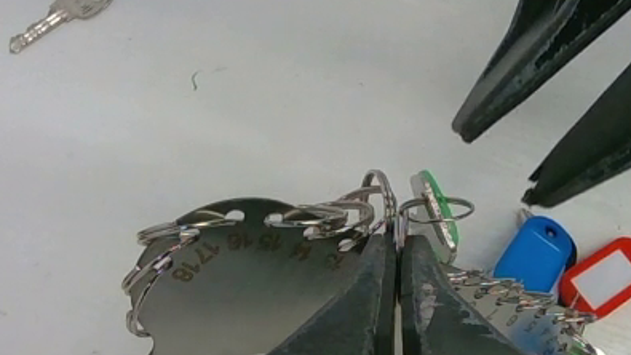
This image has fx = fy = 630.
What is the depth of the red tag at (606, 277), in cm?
24.5
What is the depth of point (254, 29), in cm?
30.0
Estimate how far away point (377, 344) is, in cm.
8.4
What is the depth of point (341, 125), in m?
0.28
